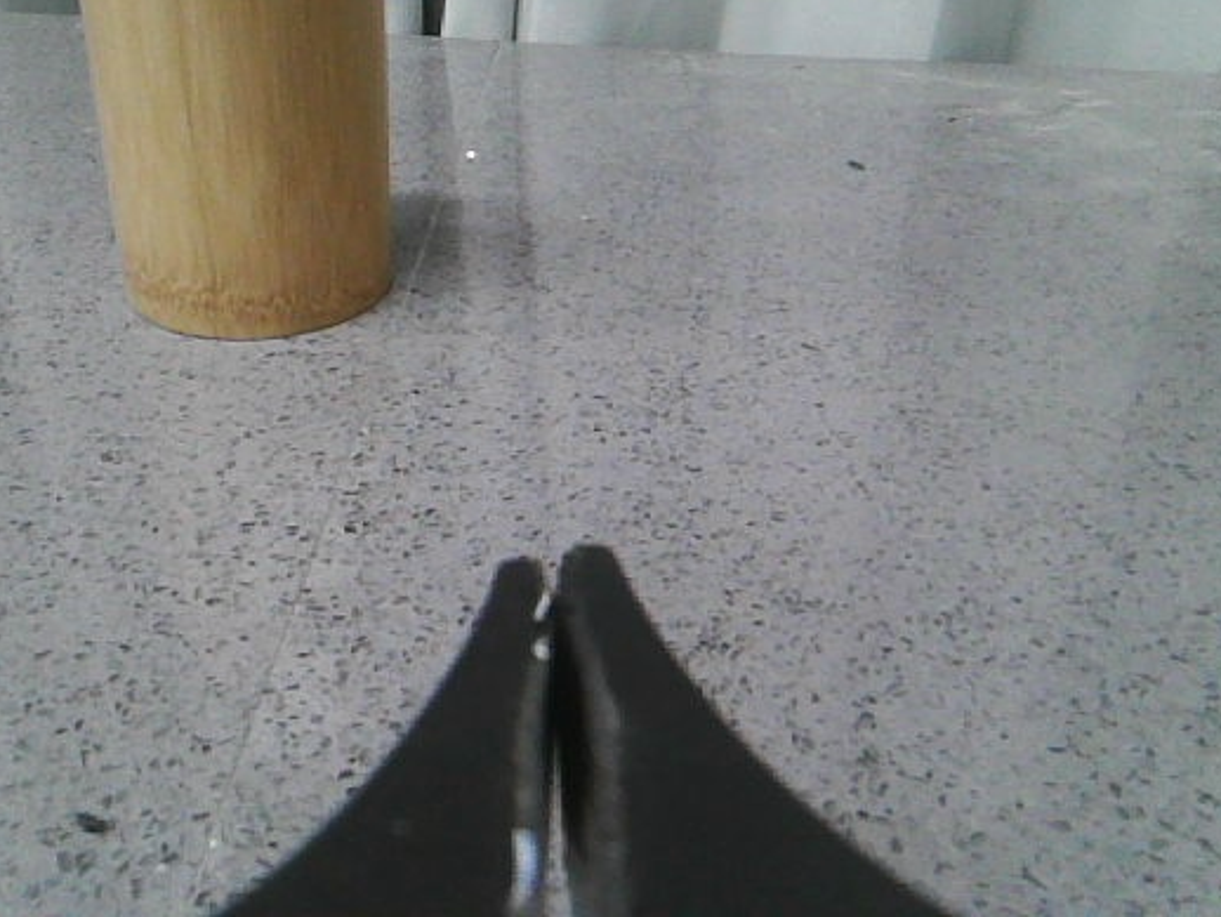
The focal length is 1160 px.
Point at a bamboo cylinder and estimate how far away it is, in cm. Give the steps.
Position in the image: (234, 71)
Opposite edges: (94, 91), (386, 52)
Size in the image = √((386 - 94)² + (91 - 52)²) = 295 px
Actual size ≈ 7.8 cm
Distance from the camera = focal length × actual size / size in the image = 1160 × 7.8 / 295 = 30.7 cm
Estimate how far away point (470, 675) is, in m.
0.089
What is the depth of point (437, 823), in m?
0.070
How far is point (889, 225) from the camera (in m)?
0.431
